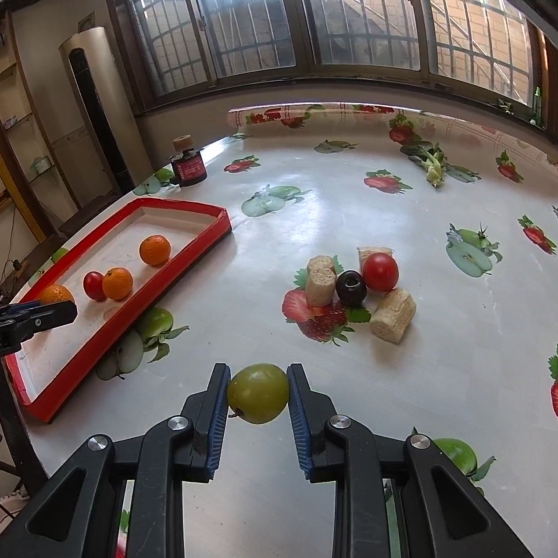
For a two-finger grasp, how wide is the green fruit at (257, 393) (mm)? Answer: about 24 millimetres
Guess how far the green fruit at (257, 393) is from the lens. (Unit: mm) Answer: about 101 millimetres
